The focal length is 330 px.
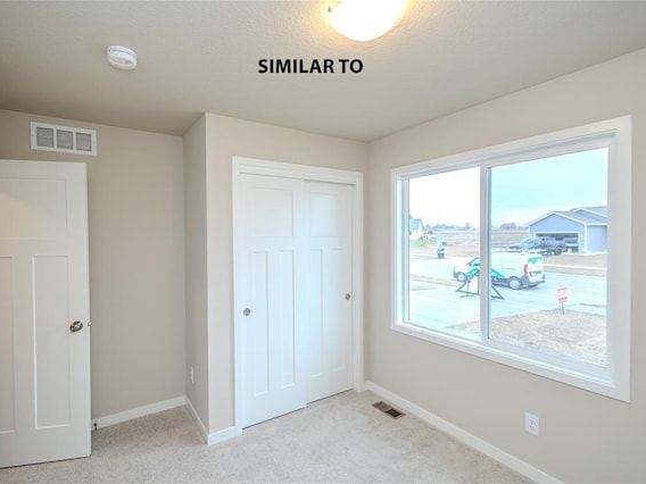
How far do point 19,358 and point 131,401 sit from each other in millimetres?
955

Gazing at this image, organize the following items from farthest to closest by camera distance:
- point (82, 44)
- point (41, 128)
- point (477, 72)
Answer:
point (41, 128) → point (477, 72) → point (82, 44)

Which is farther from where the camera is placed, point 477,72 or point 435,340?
point 435,340

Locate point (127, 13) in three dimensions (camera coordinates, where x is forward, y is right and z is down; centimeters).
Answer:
(131, -81, -95)

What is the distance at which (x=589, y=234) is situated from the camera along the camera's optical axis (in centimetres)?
196

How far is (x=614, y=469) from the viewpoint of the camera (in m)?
1.80

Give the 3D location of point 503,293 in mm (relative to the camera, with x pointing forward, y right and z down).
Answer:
(2386, 1286, 371)

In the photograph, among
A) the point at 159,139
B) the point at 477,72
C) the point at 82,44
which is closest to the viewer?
the point at 82,44

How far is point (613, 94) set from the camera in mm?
1784

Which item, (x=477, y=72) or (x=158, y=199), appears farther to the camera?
(x=158, y=199)

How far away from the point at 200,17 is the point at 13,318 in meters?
2.25

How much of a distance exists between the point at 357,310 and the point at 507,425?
1.47 metres

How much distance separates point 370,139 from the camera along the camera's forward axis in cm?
318

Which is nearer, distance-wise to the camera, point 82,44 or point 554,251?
point 82,44

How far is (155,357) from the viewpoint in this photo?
2869 mm

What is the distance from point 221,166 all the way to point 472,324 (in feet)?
7.54

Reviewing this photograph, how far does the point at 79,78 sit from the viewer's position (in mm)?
1838

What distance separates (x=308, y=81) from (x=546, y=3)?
1154mm

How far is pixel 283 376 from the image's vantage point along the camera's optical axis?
9.30 feet

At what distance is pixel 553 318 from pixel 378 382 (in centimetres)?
169

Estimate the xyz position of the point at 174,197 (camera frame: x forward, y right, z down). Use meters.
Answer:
(2.93, -1.36, -0.41)

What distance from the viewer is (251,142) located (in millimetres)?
2606

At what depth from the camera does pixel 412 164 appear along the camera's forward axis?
2875 millimetres
